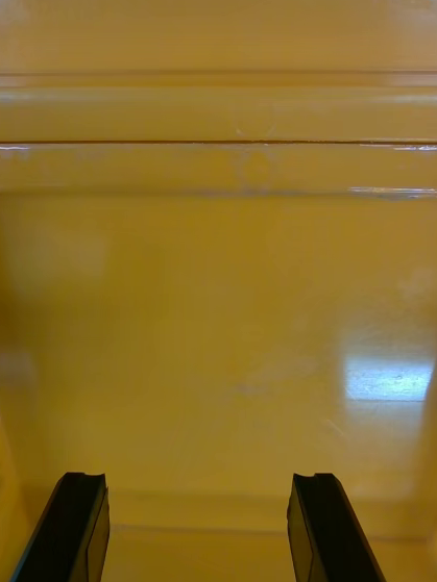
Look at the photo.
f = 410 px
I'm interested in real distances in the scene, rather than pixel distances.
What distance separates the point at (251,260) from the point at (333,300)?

4.9 cm

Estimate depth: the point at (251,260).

20.9 cm

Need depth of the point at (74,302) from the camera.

22.0 cm

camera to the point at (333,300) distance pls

21.9 cm

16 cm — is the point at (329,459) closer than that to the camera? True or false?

False

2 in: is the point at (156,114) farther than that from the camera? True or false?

True

